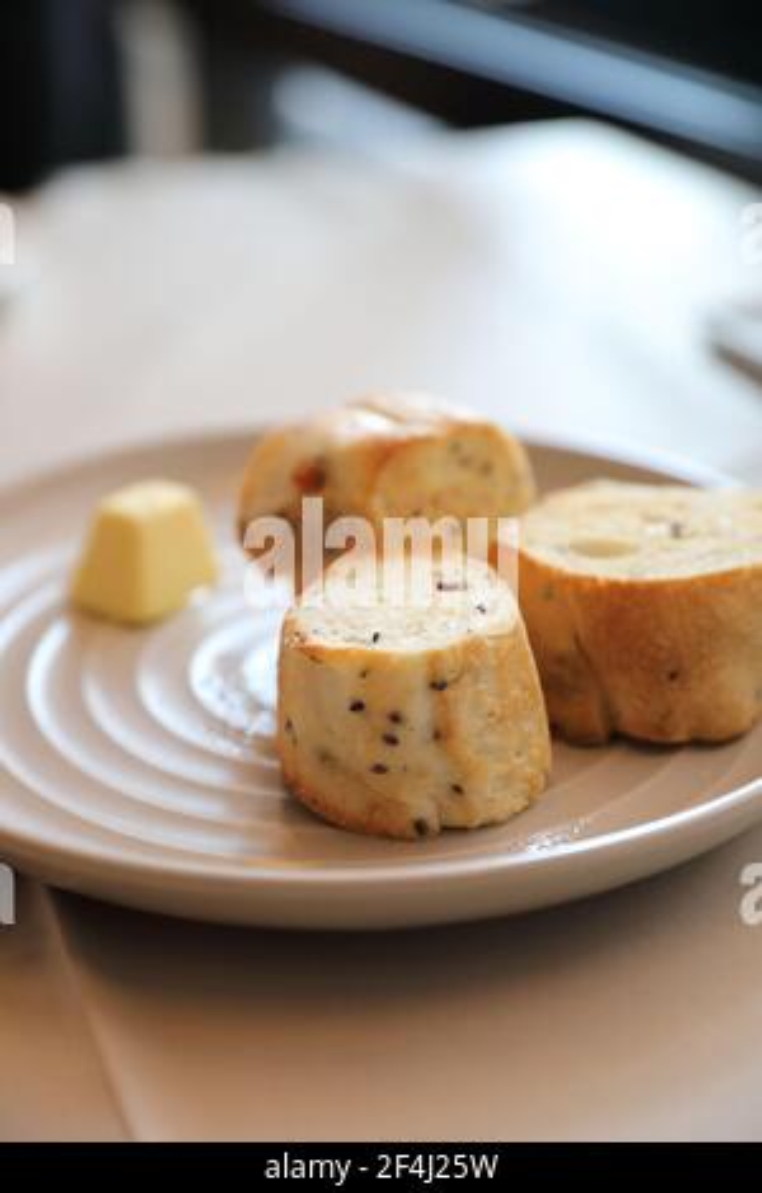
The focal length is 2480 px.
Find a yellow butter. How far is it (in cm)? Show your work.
Pixel: (143, 554)
Edge pixels: (95, 612), (194, 493)
Size in pixels = sqrt((194 - 95)^2 + (612 - 493)^2) = 155 px
Real size: about 3.7 cm
Distance from the camera = focal length * real size / size in pixels = 2480 * 3.7 / 155 = 59.2 cm
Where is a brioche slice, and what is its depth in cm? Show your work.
Pixel: (387, 465)
Edge pixels: (247, 468), (527, 460)
Size in pixels = sqrt((527 - 247)^2 + (468 - 460)^2) = 280 px
Real size: about 6.3 cm
Distance from the camera = focal length * real size / size in pixels = 2480 * 6.3 / 280 = 55.8 cm
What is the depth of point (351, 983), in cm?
46.9
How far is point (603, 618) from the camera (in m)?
0.514
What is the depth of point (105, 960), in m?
0.474
